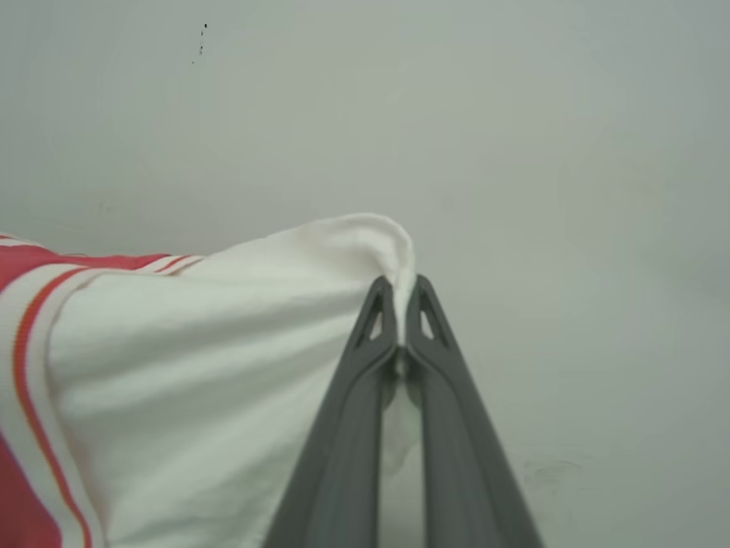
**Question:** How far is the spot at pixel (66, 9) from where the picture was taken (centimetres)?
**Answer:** 46.7 centimetres

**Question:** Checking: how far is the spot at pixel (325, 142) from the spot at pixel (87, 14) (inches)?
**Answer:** 12.2 inches

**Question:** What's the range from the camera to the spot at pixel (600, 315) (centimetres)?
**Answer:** 50.3 centimetres

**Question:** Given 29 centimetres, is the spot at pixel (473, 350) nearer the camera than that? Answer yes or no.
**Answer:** No

